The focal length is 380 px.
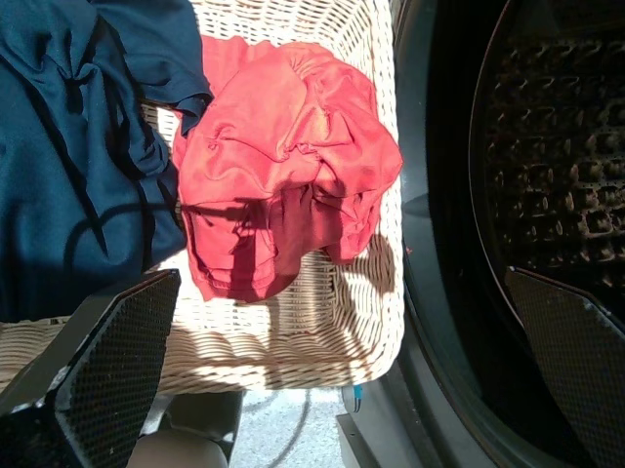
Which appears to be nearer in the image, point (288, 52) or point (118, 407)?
point (118, 407)

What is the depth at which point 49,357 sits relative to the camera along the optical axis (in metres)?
0.065

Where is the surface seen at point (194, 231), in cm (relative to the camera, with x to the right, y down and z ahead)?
(-8.6, -0.1, 28.2)

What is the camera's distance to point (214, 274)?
29.0cm

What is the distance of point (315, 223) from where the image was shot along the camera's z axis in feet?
0.945

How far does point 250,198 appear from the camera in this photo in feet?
0.862

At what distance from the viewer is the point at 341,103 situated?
0.864 ft

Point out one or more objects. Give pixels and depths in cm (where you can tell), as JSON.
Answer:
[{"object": "coral-red garment", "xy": [283, 166], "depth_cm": 25.9}, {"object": "dark drum", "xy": [547, 166]}]

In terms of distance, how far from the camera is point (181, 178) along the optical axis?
26.8cm

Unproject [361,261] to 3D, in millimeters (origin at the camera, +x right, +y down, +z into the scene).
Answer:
(39, 22, 298)

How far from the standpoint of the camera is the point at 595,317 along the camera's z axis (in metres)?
0.075

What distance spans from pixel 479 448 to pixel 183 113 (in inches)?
12.04

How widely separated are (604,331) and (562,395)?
1.9 cm

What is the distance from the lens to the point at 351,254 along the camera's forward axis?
0.288 m

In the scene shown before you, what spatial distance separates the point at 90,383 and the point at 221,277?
0.743ft

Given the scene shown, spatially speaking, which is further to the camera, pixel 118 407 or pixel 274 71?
pixel 274 71

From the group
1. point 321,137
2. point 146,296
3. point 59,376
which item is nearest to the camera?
point 59,376
